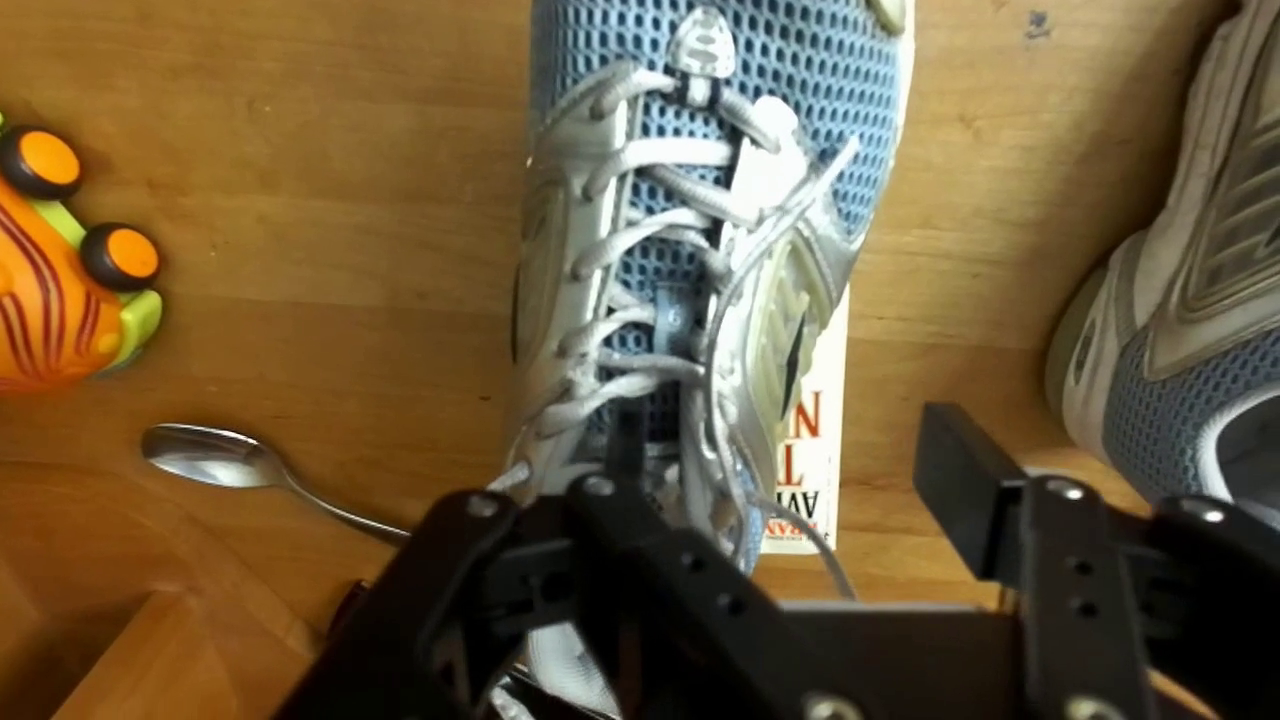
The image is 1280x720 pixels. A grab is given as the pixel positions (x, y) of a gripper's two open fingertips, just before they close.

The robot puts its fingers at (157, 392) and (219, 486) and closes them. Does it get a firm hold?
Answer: Yes

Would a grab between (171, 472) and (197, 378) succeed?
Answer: Yes

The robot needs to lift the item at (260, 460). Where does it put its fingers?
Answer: [[241, 492], [262, 415]]

